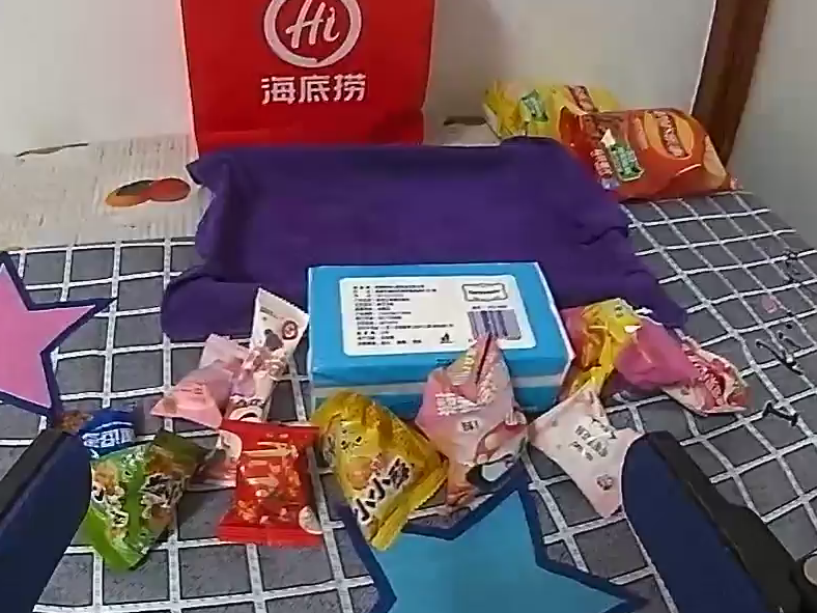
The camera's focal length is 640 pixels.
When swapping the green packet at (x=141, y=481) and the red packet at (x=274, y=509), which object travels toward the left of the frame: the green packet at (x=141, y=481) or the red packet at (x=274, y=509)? the red packet
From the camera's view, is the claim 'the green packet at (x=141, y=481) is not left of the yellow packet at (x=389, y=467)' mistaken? yes
